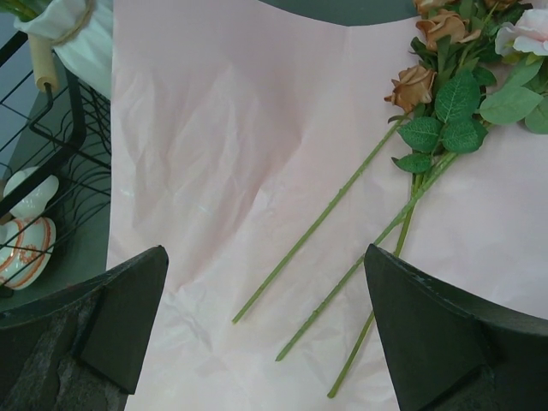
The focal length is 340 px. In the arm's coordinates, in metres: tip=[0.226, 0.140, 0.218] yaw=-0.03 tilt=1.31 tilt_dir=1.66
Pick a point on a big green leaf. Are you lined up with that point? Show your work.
Big green leaf: at (457, 98)
Spot straight below the gripper: (355, 307)
Error right in the image ≈ 0.119 m
Error up in the image ≈ 0.170 m
Image right, in the arm's axes = (cos(yaw), sin(yaw)) = (cos(-0.03), sin(-0.03)) = (1.000, -0.030)
Image up, in the arm's axes = (-sin(yaw), cos(yaw)) = (0.030, 1.000)
Move = error right · image right + error up · image up = 0.119 · (1.000, -0.030) + 0.170 · (0.030, 1.000) = (0.124, 0.166) m
Goal = tip + move = (0.226, 0.140) + (0.124, 0.166) = (0.350, 0.306) m
Distance to move = √(0.124² + 0.166²) = 0.207 m
Lined up (within 0.02 m)? 0.207 ≥ 0.02, so no
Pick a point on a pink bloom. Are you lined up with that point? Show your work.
Pink bloom: at (527, 36)
Spot straight below the gripper: (355, 307)
Error right in the image ≈ 0.177 m
Error up in the image ≈ 0.203 m
Image right, in the arm's axes = (cos(yaw), sin(yaw)) = (cos(-0.03), sin(-0.03)) = (1.000, -0.030)
Image up, in the arm's axes = (-sin(yaw), cos(yaw)) = (0.030, 1.000)
Move = error right · image right + error up · image up = 0.177 · (1.000, -0.030) + 0.203 · (0.030, 1.000) = (0.183, 0.198) m
Goal = tip + move = (0.226, 0.140) + (0.183, 0.198) = (0.409, 0.338) m
Distance to move = √(0.183² + 0.198²) = 0.270 m
Lined up (within 0.02 m)? 0.270 ≥ 0.02, so no
